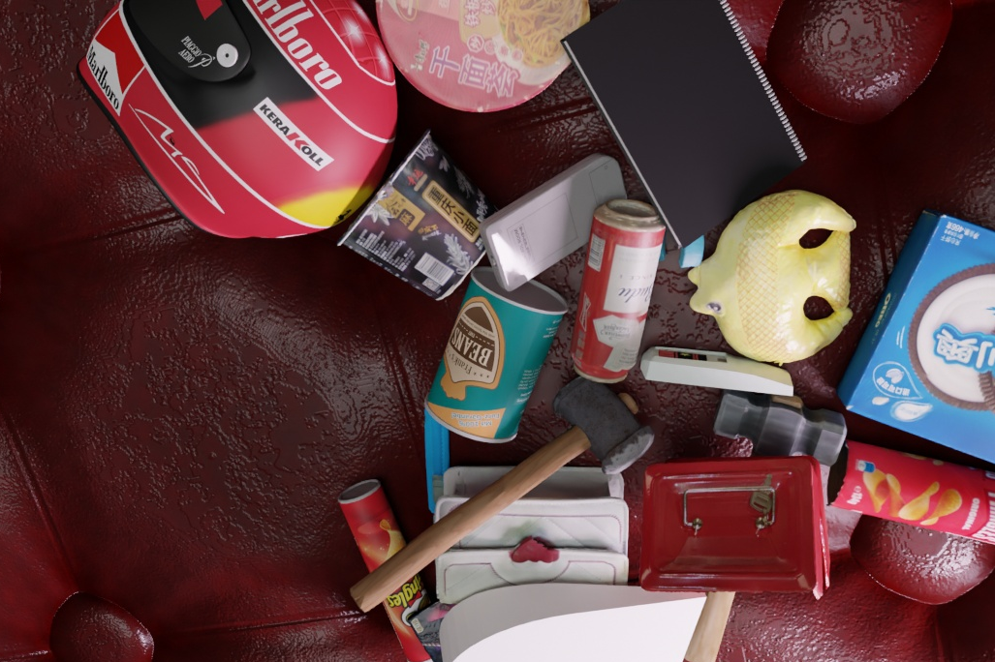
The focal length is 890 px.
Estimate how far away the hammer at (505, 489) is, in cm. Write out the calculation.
Opposite edges: (350, 590), (642, 426)
True size parallel to the image plane ≈ 32.1 cm
Size in the image = √((642 - 350)² + (590 - 426)²) = 335 px
Depth = focal length × true size / size in the image = 890 × 32.1 / 335 = 85.3 cm
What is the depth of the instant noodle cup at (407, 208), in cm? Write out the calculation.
Opposite edges: (430, 131), (340, 245)
True size parallel to the image plane ≈ 13.7 cm
Size in the image = √((430 - 340)² + (245 - 131)²) = 145 px
Depth = focal length × true size / size in the image = 890 × 13.7 / 145 = 84.1 cm
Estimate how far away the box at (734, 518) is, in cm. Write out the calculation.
Opposite edges: (641, 526), (826, 526)
True size parallel to the image plane ≈ 17.5 cm
Size in the image = 826 - 641 = 185 px
Depth = focal length × true size / size in the image = 890 × 17.5 / 185 = 84.2 cm
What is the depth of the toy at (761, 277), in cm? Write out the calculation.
Opposite edges: (776, 192), (775, 364)
True size parallel to the image plane ≈ 16.0 cm
Size in the image = √((776 - 775)² + (364 - 192)²) = 172 px
Depth = focal length × true size / size in the image = 890 × 16.0 / 172 = 82.8 cm
